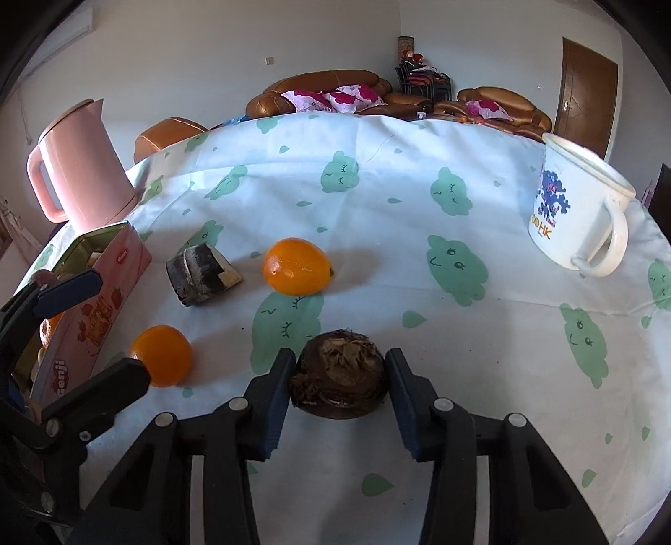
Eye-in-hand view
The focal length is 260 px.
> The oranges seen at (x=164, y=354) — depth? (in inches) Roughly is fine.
It's roughly 4 inches from the lens.
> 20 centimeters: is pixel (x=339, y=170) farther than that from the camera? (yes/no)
yes
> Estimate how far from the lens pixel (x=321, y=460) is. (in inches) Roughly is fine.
Pixel (x=321, y=460) sits about 4 inches away.
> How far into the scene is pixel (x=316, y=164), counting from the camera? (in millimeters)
The depth is 279 millimeters.
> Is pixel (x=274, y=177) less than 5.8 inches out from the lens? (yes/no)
no
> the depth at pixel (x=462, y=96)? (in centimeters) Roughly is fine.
Looks like 249 centimeters.
